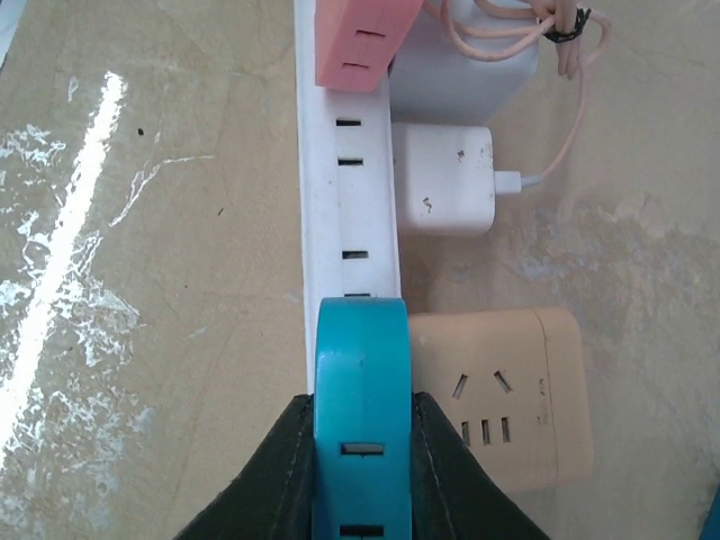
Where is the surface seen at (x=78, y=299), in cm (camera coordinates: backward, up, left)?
(-18.6, -1.4, 12.0)

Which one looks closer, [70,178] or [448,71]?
[448,71]

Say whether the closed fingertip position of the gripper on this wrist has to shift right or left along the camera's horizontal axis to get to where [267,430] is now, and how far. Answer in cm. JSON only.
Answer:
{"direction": "left", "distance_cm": 4.2}

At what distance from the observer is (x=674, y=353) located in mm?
257

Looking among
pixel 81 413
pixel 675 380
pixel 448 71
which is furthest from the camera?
pixel 675 380

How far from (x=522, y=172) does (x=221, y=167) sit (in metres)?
0.163

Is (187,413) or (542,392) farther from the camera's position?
(187,413)

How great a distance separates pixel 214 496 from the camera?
0.617 ft

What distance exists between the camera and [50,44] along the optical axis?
0.198 m

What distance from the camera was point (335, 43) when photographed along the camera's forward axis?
0.118m

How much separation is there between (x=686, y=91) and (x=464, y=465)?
33.3cm

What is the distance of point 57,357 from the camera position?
181 millimetres

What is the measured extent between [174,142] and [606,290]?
0.244m

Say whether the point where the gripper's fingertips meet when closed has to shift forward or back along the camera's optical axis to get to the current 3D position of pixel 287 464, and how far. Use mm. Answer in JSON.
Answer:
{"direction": "back", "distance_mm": 28}

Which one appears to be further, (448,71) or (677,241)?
(677,241)

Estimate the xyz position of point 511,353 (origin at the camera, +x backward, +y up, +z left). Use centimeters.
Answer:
(-13.8, -2.7, -4.7)

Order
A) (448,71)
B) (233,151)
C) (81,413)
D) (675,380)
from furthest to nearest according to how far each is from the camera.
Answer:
(675,380) → (233,151) → (81,413) → (448,71)

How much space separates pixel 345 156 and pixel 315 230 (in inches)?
1.03

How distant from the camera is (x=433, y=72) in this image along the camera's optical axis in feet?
0.523

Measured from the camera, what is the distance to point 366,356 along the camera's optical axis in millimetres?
87

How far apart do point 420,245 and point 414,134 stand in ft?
0.242

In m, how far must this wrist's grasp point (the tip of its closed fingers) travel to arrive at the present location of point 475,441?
0.053

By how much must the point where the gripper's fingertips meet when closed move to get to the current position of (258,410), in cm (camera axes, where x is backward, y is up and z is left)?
(-10.2, -3.1, 4.7)

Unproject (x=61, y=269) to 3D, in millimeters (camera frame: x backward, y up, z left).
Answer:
(-186, -1, 128)

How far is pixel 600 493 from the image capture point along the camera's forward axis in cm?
23.3

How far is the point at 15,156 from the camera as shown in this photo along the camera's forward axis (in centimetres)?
18.8
